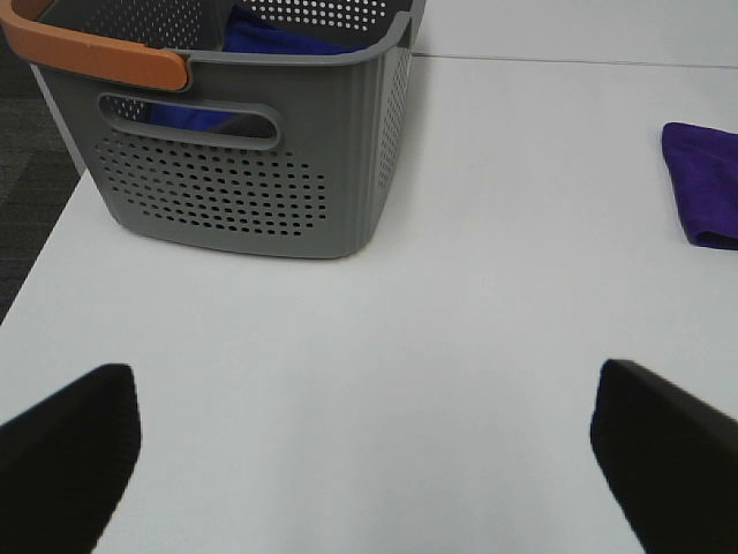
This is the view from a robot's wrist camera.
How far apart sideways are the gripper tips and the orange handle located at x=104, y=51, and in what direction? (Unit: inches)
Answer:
Something like 5.7 in left.
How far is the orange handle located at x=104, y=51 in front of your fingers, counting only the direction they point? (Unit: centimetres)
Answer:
About 24.7 cm along the axis.
